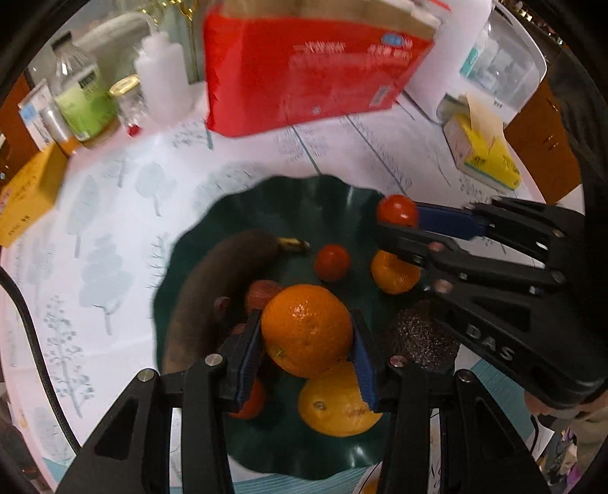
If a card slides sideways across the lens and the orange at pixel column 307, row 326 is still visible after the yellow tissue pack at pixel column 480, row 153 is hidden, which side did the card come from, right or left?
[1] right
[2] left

[1] right

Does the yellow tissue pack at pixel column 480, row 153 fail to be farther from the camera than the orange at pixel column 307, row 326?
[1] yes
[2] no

[2] no

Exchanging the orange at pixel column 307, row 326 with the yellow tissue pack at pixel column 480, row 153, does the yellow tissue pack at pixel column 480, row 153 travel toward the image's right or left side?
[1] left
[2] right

[1] left

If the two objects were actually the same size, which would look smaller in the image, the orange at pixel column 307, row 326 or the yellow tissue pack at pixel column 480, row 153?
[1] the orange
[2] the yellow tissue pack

[2] the yellow tissue pack

